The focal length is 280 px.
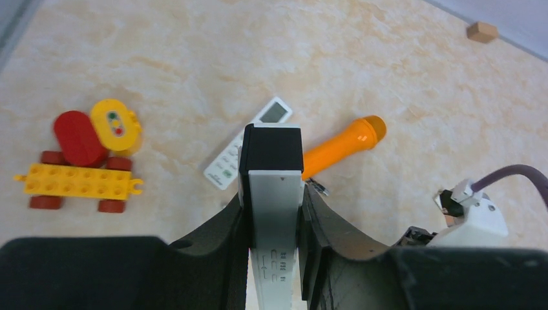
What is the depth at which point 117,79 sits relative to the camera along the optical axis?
35.6 centimetres

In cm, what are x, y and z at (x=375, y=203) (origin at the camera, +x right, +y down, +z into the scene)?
(14.7, 7.3, 42.5)

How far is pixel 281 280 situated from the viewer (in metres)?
0.150

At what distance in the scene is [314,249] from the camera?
8.9 centimetres

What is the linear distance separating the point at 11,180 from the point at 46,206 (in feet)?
0.184

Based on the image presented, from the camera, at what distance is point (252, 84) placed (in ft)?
1.336

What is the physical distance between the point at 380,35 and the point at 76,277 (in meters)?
0.557

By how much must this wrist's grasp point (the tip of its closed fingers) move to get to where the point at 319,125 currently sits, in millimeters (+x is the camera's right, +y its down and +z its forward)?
(62, -64, 275)

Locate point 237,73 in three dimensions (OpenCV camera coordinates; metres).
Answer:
(-0.060, -0.117, 0.404)

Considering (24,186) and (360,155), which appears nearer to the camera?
(24,186)

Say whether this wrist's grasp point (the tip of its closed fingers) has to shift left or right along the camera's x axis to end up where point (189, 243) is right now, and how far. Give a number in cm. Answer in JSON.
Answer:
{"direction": "left", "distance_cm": 2.5}

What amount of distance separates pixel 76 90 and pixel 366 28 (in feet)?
1.493

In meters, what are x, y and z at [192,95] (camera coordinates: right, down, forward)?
(-0.117, -0.081, 0.379)

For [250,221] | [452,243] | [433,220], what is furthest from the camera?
[433,220]

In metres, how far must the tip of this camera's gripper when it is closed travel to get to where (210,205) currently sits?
0.230

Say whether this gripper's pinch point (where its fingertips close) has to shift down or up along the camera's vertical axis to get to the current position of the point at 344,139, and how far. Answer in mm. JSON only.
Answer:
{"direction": "up", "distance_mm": 40}

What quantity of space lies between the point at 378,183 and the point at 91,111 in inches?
16.04

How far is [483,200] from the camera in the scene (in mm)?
268

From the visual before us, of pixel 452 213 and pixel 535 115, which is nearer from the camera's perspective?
pixel 452 213

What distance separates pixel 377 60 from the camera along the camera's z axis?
482 millimetres

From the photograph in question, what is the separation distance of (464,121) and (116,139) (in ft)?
1.850

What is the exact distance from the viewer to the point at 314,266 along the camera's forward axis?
88 millimetres

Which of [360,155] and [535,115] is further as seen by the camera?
[535,115]

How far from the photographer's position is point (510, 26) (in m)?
0.588

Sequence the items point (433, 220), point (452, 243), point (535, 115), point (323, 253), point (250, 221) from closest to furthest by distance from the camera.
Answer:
1. point (323, 253)
2. point (250, 221)
3. point (452, 243)
4. point (433, 220)
5. point (535, 115)

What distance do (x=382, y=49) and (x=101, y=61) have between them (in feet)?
1.437

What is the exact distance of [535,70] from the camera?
602 millimetres
